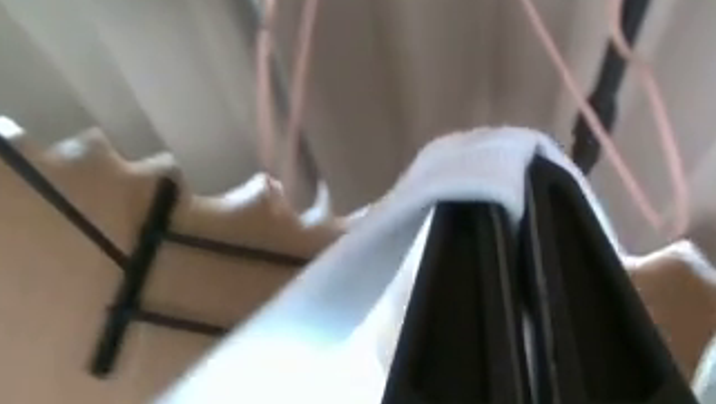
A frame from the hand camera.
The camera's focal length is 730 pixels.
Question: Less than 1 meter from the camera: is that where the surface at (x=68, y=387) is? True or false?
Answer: false

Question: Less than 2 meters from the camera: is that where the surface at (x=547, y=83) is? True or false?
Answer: true

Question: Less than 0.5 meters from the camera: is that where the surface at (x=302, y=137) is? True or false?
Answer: false

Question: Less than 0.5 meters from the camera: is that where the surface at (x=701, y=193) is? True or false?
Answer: false

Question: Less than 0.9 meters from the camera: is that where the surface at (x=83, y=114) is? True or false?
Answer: false

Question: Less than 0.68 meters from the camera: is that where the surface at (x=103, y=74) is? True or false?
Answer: false

